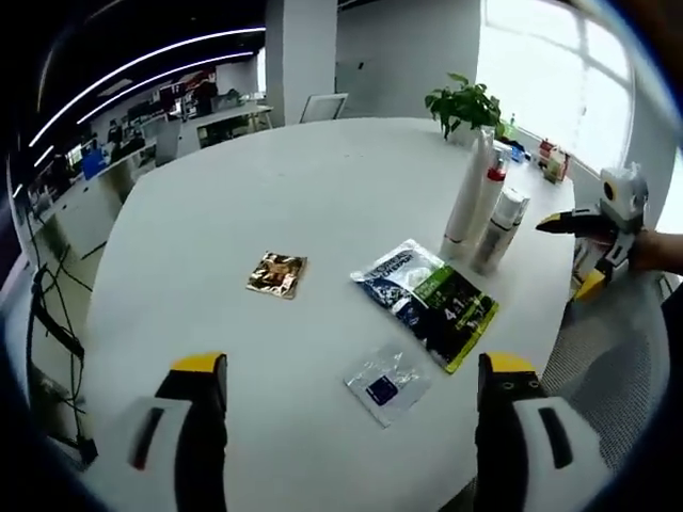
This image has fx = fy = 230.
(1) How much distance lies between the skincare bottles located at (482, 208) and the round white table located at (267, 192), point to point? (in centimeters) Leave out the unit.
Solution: 39
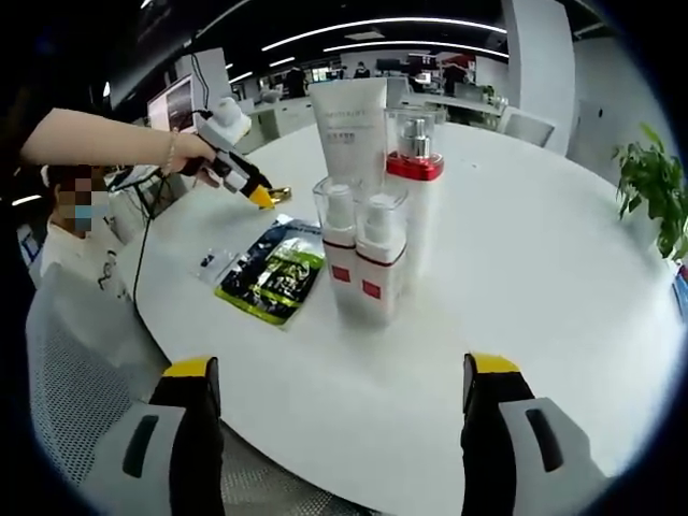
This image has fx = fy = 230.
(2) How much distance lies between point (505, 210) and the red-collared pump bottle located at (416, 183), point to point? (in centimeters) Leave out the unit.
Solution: 28
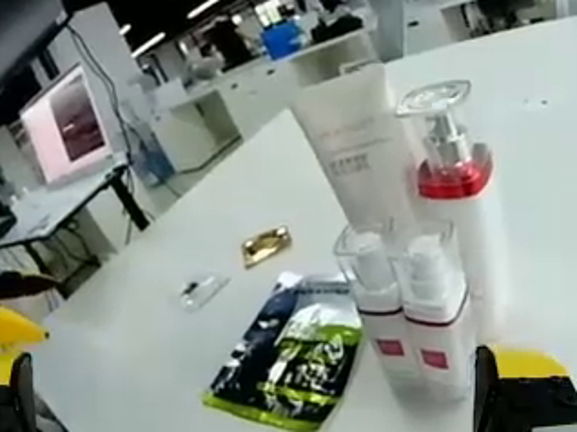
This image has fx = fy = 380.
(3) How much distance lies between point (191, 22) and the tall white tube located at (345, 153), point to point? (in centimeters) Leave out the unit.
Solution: 549
